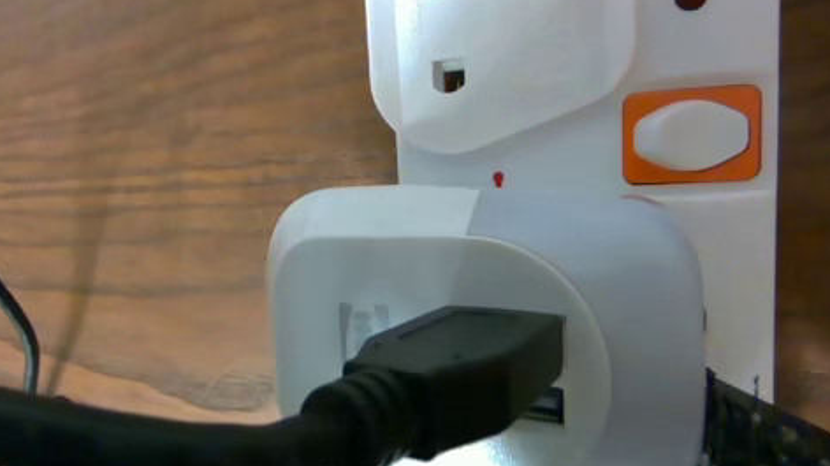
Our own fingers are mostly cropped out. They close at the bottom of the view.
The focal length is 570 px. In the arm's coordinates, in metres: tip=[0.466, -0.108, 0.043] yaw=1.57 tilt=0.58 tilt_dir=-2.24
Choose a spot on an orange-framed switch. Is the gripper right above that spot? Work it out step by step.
Orange-framed switch: at (695, 132)
Going straight down, the gripper lands at: (455, 359)
Error right in the image ~ 0.048 m
Error up in the image ~ 0.052 m
Image right, in the arm's axes = (cos(yaw), sin(yaw)) = (cos(1.57), sin(1.57)) = (0.001, 1.000)
Image up, in the arm's axes = (-sin(yaw), cos(yaw)) = (-1.000, 0.001)
Move = error right * image right + error up * image up = 0.048 * (0.001, 1.000) + 0.052 * (-1.000, 0.001) = (-0.052, 0.048) m
Target = tip + move = (0.466, -0.108) + (-0.052, 0.048) = (0.414, -0.060) m
Distance to move = sqrt((-0.052)**2 + 0.048**2) = 0.071 m
Lined up (within 0.02 m)? 0.071 >= 0.02, so no
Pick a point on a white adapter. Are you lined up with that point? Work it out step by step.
White adapter: at (591, 327)
Going straight down, the gripper lands at: (455, 359)
Error right in the image ~ 0.036 m
Error up in the image ~ 0.025 m
Image right, in the arm's axes = (cos(yaw), sin(yaw)) = (cos(1.57), sin(1.57)) = (0.001, 1.000)
Image up, in the arm's axes = (-sin(yaw), cos(yaw)) = (-1.000, 0.001)
Move = error right * image right + error up * image up = 0.036 * (0.001, 1.000) + 0.025 * (-1.000, 0.001) = (-0.025, 0.036) m
Target = tip + move = (0.466, -0.108) + (-0.025, 0.036) = (0.441, -0.072) m
Distance to move = sqrt((-0.025)**2 + 0.036**2) = 0.044 m
Lined up (within 0.02 m)? 0.044 >= 0.02, so no
